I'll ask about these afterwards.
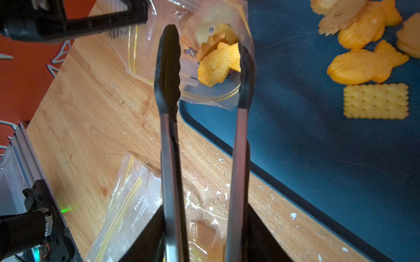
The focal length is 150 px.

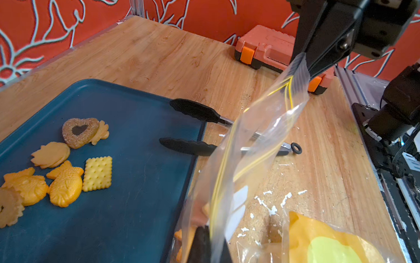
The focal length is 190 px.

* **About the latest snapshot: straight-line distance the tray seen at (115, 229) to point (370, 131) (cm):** 52.8
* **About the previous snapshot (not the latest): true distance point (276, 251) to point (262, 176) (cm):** 12.6
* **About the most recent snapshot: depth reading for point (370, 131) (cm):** 42.1
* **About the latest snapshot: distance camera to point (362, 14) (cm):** 15.7
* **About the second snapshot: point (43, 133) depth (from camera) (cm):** 29.8
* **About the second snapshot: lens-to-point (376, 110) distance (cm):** 49.3
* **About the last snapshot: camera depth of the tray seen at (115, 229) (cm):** 22.8
